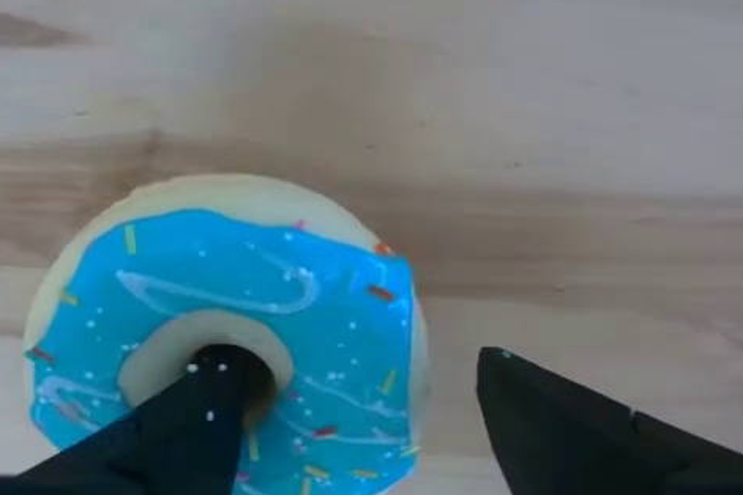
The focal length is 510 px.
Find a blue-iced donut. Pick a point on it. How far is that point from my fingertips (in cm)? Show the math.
Where the fingertips would meet: at (363, 367), depth ≈ 10.9 cm
Blue-iced donut: at (194, 270), depth ≈ 8.7 cm
Forward = object depth - fingertip depth = 8.7 - 10.9 = -2.2 cm
Right of the fingertips ≈ -3.1 cm
Down from the fingertips ≈ -2.0 cm
Total distance = √(forward² + right² + down²) = √((-2.2)² + (-3.1)² + (-2.0)²) = 4.3 cm
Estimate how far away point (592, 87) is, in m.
0.103
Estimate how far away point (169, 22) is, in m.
0.102
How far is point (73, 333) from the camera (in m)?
0.091
